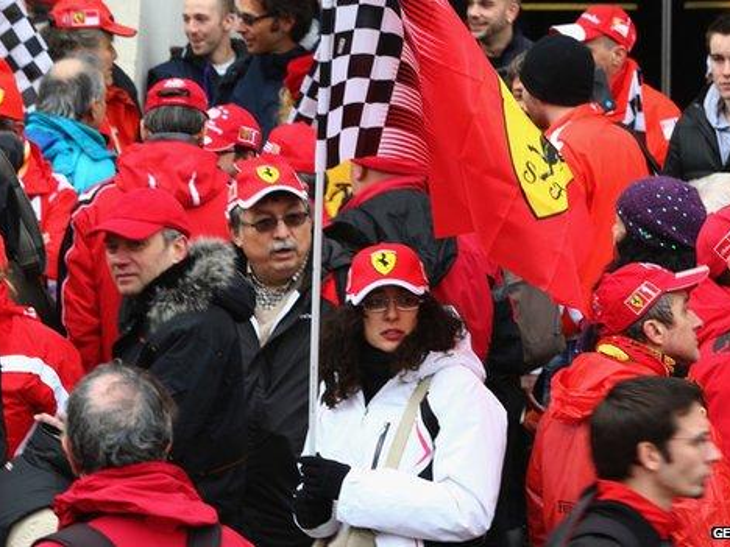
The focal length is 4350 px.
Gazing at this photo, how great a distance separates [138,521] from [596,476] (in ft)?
4.32

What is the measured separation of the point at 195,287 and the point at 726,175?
411cm

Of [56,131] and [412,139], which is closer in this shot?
[412,139]

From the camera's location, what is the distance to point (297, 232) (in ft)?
56.6

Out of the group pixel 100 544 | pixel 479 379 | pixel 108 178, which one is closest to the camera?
pixel 100 544

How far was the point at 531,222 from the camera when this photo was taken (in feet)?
50.8

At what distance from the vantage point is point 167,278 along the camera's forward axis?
51.7 feet

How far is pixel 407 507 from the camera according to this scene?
47.6ft

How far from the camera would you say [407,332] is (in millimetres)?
15267

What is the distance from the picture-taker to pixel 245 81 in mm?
25137

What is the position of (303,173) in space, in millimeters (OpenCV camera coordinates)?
(-286, -464, 20202)

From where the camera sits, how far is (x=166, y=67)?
26617mm

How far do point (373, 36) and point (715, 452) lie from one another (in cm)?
429

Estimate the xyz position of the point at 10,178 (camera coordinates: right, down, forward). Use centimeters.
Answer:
(-157, -42, 1921)

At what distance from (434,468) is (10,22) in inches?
330

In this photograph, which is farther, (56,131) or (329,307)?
(56,131)

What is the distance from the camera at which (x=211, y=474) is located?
1540 cm

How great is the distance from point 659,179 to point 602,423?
217 inches

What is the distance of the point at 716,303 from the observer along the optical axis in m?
16.2

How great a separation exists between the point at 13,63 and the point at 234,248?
607cm

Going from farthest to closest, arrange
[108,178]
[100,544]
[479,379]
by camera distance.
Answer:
1. [108,178]
2. [479,379]
3. [100,544]

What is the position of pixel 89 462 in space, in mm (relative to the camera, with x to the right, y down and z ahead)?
(-755, 517, 11925)
